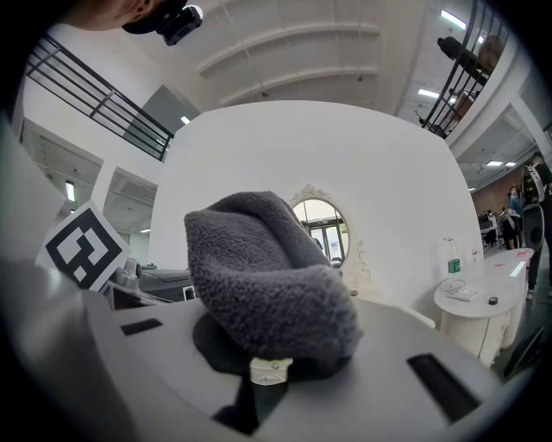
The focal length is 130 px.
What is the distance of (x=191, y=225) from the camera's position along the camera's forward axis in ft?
0.25

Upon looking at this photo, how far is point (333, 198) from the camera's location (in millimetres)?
853

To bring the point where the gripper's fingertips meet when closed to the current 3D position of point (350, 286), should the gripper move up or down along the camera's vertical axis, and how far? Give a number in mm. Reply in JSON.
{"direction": "down", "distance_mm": 359}

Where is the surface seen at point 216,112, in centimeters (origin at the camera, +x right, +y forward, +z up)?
(-100.7, 164.7, 173.5)

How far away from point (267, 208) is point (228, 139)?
1.66m

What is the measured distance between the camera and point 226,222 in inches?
3.13

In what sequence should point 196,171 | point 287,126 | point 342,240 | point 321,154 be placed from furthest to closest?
point 196,171
point 287,126
point 321,154
point 342,240

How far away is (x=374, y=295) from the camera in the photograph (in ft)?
1.99

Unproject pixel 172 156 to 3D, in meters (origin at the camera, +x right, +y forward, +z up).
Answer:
(-1.767, 1.697, 1.050)

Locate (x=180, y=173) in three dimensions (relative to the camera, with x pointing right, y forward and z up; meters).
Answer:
(-1.322, 1.478, 0.621)

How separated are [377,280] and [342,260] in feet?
0.86

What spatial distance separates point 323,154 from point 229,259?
110.5 cm

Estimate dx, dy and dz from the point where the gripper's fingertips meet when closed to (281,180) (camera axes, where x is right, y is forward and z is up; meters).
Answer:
(0.033, 0.889, 0.357)

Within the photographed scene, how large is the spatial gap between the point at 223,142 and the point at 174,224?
44.39 inches

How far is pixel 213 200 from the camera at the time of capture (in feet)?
3.85

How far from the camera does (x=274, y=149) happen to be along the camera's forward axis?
43.30 inches

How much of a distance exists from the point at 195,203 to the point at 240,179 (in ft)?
1.92

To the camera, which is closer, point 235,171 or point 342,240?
point 342,240

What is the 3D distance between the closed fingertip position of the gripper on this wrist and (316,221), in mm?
827

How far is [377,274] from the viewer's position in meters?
0.67

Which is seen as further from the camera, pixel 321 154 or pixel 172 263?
pixel 172 263

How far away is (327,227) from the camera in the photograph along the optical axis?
85.6cm

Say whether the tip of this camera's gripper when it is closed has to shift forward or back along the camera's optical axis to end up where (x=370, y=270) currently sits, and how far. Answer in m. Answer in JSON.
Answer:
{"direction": "forward", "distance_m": 0.582}

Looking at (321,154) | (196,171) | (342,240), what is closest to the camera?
(342,240)

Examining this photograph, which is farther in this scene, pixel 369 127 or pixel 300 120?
pixel 300 120

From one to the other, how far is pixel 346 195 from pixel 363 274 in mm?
527

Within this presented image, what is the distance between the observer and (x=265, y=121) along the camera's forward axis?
4.093ft
